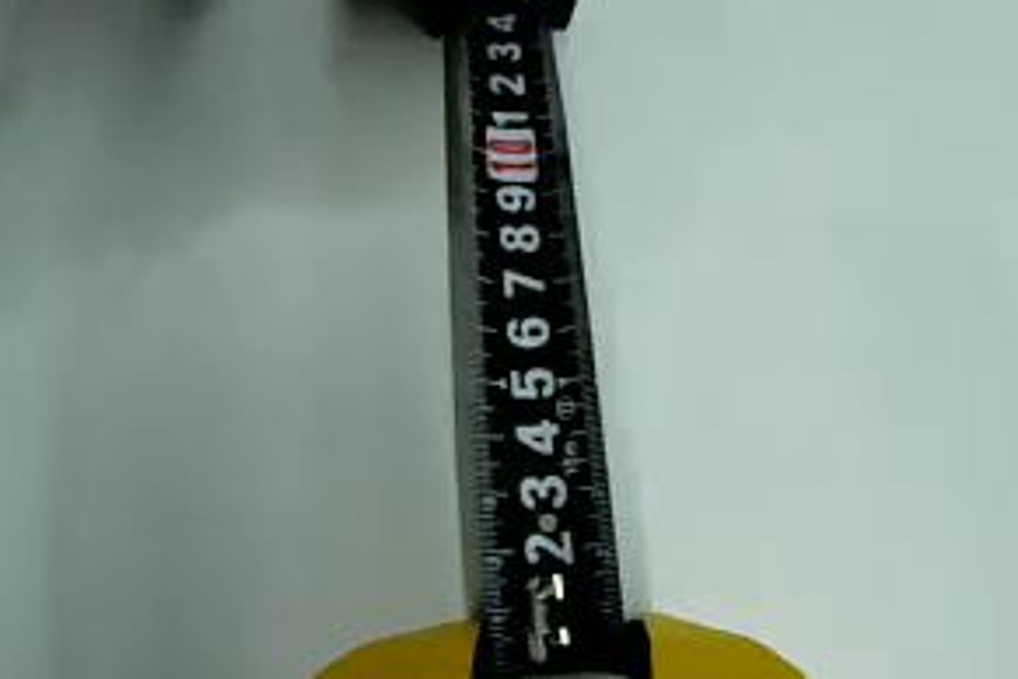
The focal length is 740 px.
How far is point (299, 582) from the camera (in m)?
0.13
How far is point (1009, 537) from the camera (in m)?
0.13
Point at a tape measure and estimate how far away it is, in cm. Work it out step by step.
Position in the image: (533, 449)
Edge pixels: (459, 353), (588, 338)
Size in the image = √((588 - 459)² + (353 - 338)²) = 130 px
True size ≈ 2.3 cm
Depth = focal length · true size / size in the image = 740 · 2.3 / 130 = 13.1 cm
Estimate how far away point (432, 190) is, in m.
0.17
